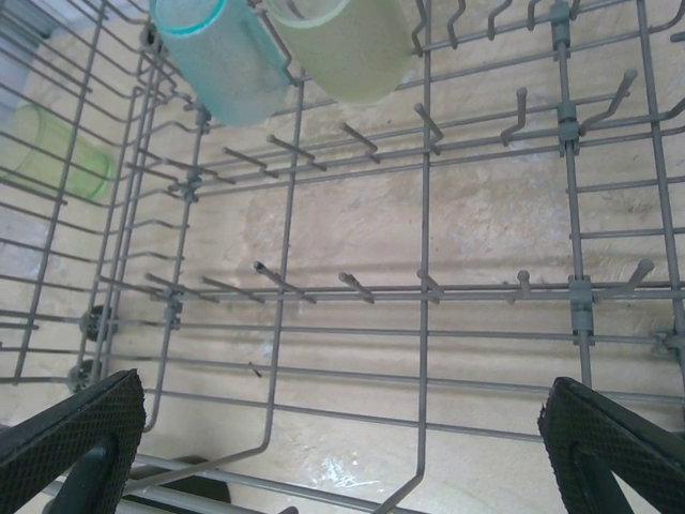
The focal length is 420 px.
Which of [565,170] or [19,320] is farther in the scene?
[19,320]

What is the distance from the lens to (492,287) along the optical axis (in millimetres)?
283

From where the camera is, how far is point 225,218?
1.324ft

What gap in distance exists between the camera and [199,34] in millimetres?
265

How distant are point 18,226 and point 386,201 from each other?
50.9 centimetres

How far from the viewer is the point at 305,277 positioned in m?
0.35

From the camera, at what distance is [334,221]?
0.35m

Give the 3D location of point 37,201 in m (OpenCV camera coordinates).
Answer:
(-0.397, -0.069, 0.549)

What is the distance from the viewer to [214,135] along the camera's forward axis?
1.437 feet

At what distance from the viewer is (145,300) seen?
1.367 ft

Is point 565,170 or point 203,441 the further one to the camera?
point 203,441

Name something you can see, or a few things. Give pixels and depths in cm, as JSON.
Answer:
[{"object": "rack floor", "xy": [428, 290], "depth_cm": 29.9}, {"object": "teal tumbler", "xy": [226, 59], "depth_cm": 28.7}]

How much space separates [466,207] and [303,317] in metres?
0.15

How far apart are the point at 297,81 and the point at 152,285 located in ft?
0.79

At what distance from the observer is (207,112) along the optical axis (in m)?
0.42

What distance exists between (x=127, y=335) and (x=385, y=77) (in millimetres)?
339

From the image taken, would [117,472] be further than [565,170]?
No

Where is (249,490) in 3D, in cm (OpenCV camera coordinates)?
(-6.9, 18.1, 32.1)
